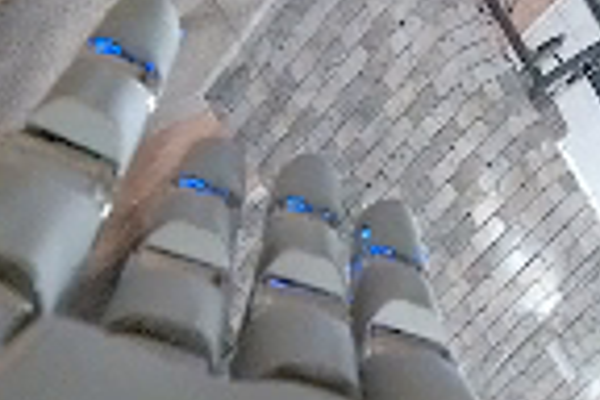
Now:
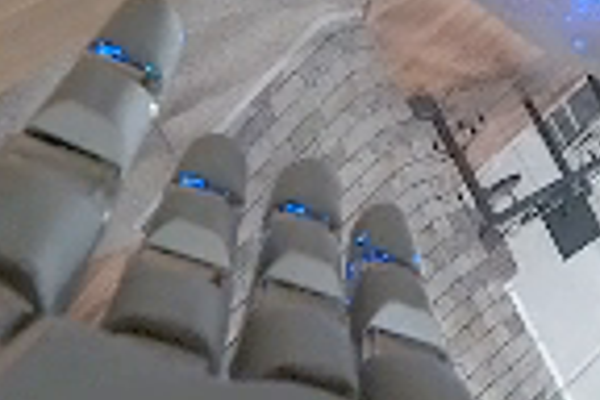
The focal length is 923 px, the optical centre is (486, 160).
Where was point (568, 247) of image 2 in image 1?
out of view
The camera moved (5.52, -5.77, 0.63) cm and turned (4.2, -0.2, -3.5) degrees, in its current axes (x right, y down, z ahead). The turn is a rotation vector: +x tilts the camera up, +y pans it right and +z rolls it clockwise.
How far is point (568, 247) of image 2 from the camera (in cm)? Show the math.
Same point in image 1: out of view, so can't triangulate
Estimated depth ~ 98.4 cm
